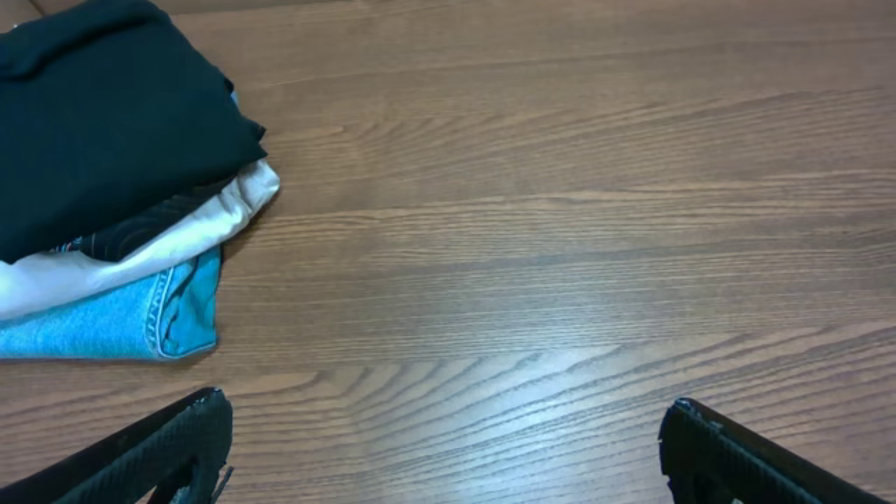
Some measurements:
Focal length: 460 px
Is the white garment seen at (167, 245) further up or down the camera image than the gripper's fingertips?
Up
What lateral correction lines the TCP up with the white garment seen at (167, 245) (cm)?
Left: 24.1 cm
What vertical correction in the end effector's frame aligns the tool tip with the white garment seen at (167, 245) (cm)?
Down: 9.1 cm
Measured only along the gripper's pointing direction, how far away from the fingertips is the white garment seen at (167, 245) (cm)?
Approx. 27.7 cm
